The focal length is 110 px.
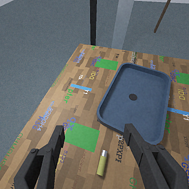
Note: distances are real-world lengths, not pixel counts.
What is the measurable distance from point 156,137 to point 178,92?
18.8cm

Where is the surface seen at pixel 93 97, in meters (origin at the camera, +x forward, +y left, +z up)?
(0.355, 0.003, -0.009)

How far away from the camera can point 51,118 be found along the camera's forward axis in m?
0.311

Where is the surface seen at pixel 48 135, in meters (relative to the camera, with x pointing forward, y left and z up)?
(0.281, 0.128, -0.114)

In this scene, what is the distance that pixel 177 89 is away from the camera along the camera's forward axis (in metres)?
0.379

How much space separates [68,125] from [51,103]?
0.096 meters

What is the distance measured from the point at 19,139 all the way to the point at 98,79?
30.8 cm

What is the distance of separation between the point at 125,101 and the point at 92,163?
7.75 inches

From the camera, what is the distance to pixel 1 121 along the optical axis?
47.37 inches

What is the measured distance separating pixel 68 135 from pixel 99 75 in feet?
0.791

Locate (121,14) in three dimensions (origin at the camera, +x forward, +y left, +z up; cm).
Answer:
(125.0, -31.1, 92.4)

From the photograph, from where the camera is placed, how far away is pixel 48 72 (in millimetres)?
1681

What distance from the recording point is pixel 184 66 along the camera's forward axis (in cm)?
44.4

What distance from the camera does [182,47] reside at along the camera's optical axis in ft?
6.840

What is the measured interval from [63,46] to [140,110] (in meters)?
2.167

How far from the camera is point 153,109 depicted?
333mm

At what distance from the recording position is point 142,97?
356 millimetres

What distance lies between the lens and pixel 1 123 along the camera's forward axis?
46.97 inches
